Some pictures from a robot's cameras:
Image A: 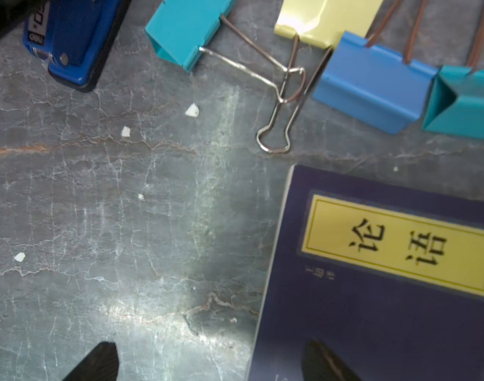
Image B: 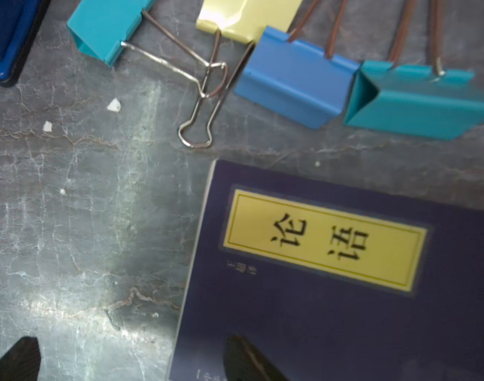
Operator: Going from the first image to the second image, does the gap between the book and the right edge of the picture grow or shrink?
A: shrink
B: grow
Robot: B
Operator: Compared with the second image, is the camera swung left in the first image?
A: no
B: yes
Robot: B
